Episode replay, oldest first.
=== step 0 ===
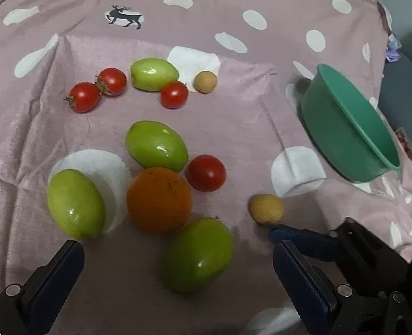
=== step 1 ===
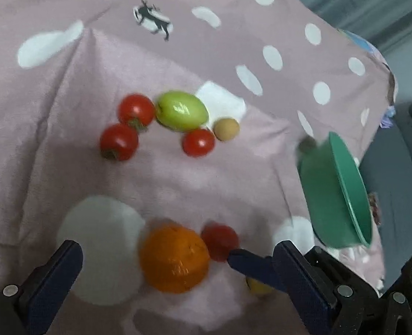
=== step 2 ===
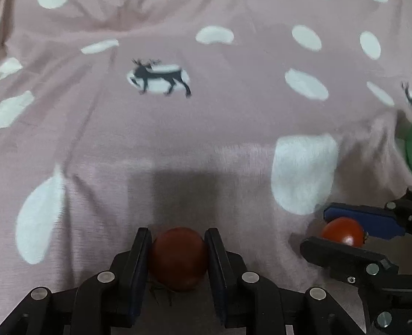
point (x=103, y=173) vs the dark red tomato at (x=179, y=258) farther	point (x=103, y=173)
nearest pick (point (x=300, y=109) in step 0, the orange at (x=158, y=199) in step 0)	the orange at (x=158, y=199) in step 0
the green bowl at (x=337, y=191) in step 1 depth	268 mm
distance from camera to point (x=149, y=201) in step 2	127 mm
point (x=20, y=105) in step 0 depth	122 mm
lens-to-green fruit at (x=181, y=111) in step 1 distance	195 mm
